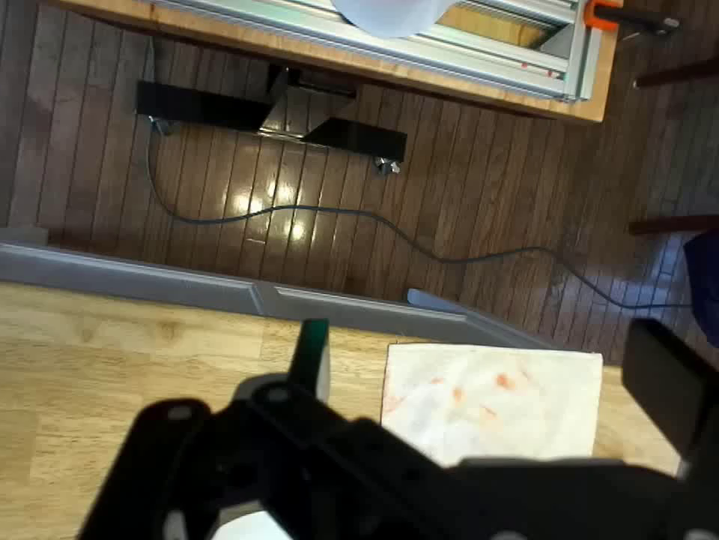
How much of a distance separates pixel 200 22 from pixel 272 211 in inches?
33.10

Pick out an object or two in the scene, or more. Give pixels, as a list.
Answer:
- plate (252, 527)

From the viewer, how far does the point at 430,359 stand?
1.890 ft

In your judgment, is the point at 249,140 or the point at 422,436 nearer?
the point at 422,436

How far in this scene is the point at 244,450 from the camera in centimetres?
11.2

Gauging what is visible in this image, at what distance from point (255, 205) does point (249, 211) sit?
2.0 cm

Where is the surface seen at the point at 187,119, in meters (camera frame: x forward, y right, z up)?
(1.216, -0.375, 0.328)

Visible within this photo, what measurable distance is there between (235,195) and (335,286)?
349 millimetres

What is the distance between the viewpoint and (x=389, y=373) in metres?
0.568

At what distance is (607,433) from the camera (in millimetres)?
654

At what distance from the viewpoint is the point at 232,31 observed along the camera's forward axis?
58.0 cm

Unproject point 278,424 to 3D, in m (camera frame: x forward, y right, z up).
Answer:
(0.106, -0.015, -0.030)

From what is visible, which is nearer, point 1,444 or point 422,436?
point 1,444

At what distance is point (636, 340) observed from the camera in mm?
151

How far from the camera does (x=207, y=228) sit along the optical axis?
137.7 cm

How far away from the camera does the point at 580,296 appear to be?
5.461ft

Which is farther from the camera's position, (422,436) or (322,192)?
(322,192)

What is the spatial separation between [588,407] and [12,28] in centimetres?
137.2
